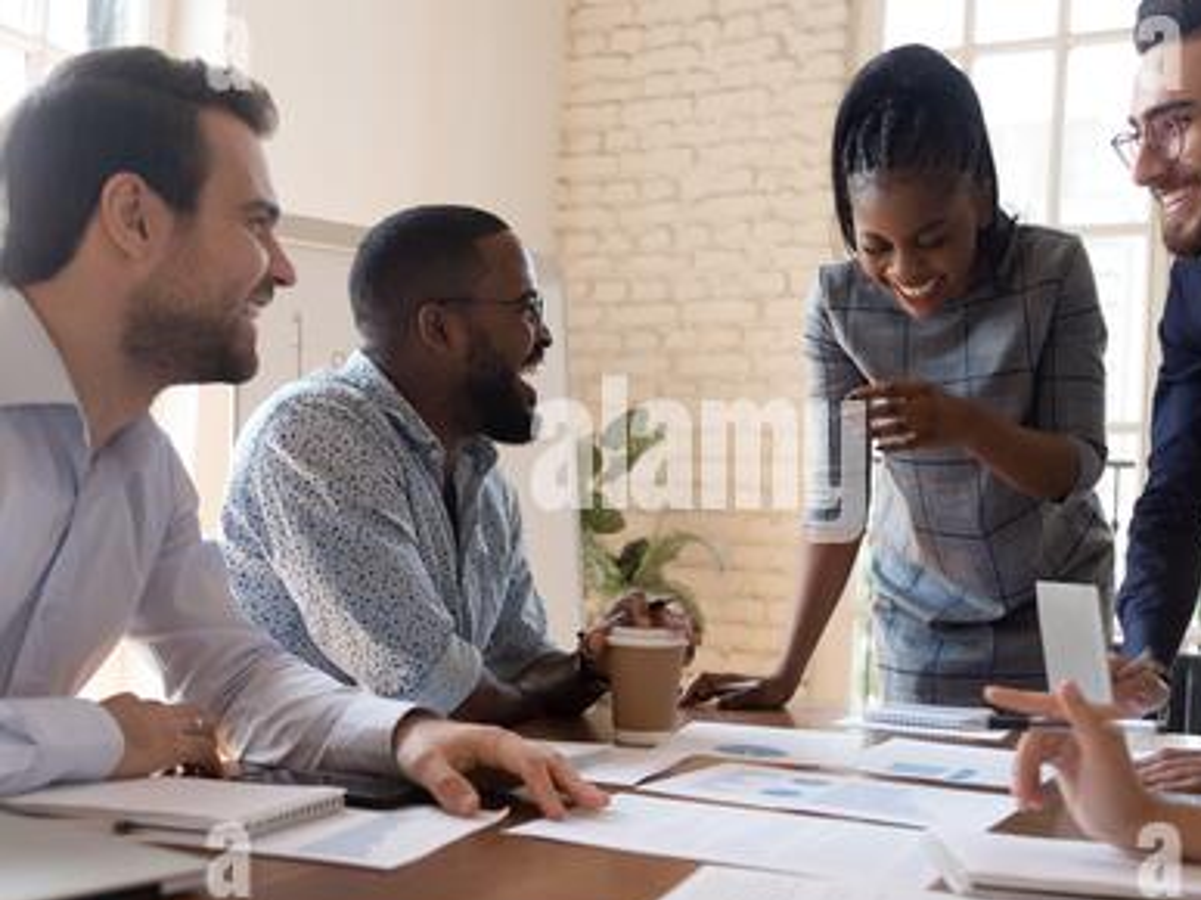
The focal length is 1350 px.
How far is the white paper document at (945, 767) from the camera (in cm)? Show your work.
Edges: (860, 755), (1012, 770)
Physical size ≈ 15.2 cm
Size in the image = √((1012 - 860)² + (770 - 755)²) = 153 px
Depth = focal length × physical size / size in the image = 1350 × 15.2 / 153 = 134.1 cm
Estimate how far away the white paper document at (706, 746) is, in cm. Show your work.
Edges: (569, 760), (866, 738)
Physical size ≈ 30.1 cm
Size in the image = √((866 - 569)² + (760 - 738)²) = 298 px
Depth = focal length × physical size / size in the image = 1350 × 30.1 / 298 = 136.4 cm
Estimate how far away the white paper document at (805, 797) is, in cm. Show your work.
Edges: (652, 780), (1002, 822)
Physical size ≈ 29.8 cm
Size in the image = √((1002 - 652)² + (822 - 780)²) = 353 px
Depth = focal length × physical size / size in the image = 1350 × 29.8 / 353 = 114.0 cm
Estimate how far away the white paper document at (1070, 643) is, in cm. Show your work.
Edges: (1076, 583), (1092, 703)
Physical size ≈ 10.3 cm
Size in the image = √((1092 - 1076)² + (703 - 583)²) = 121 px
Depth = focal length × physical size / size in the image = 1350 × 10.3 / 121 = 114.9 cm
